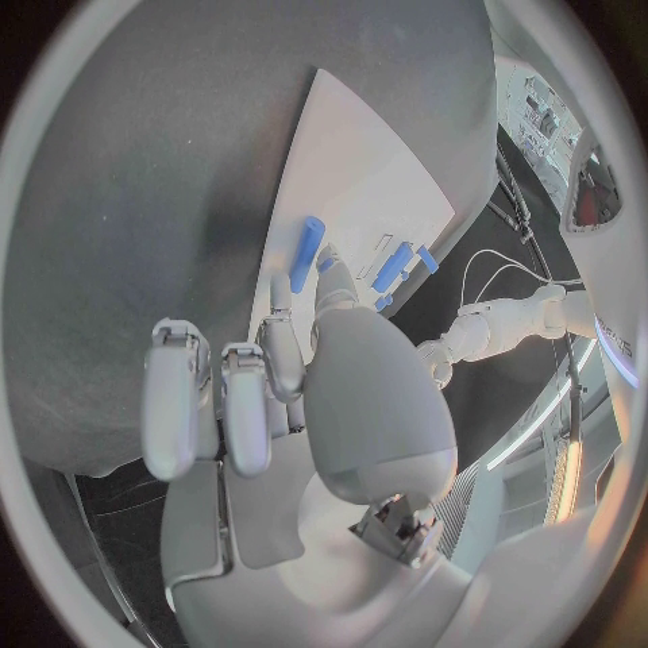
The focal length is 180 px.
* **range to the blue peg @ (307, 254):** 0.116 m.
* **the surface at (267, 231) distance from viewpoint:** 0.107 m.
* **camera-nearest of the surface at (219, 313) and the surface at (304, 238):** The surface at (304, 238).
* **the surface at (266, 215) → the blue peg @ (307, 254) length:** 0.033 m.
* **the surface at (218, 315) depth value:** 0.132 m.
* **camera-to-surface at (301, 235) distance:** 0.121 m.
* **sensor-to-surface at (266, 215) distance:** 0.098 m.
